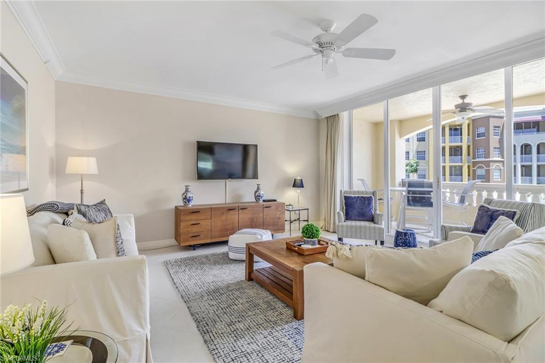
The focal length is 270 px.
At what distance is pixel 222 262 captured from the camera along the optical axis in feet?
11.6

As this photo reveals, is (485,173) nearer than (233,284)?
No

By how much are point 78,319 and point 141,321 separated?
31 cm

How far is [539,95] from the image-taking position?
10.2 feet

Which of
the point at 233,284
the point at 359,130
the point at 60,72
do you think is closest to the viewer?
the point at 233,284

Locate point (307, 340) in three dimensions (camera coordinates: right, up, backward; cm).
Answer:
(19, -88, -147)

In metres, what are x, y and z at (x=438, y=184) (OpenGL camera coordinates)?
(2.44, -0.05, -3.90)

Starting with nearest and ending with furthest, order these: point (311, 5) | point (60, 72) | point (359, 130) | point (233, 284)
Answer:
point (311, 5)
point (233, 284)
point (60, 72)
point (359, 130)

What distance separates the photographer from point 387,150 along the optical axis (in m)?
4.68

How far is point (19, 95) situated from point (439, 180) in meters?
4.86

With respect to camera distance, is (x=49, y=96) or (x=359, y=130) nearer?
(x=49, y=96)

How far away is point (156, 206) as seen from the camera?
425 cm

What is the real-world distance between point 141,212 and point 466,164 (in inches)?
190

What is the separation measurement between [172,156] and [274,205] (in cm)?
194

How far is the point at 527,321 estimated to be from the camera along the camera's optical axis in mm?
858

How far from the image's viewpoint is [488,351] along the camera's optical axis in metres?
0.75

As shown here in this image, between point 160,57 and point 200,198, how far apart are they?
228 cm

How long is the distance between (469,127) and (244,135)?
3.54 meters

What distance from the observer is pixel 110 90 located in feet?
12.9

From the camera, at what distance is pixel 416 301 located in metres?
1.13

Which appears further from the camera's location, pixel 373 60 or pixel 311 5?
pixel 373 60

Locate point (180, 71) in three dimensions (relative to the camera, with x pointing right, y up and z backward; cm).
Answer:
(-124, 148, -357)

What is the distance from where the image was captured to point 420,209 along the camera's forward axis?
423cm
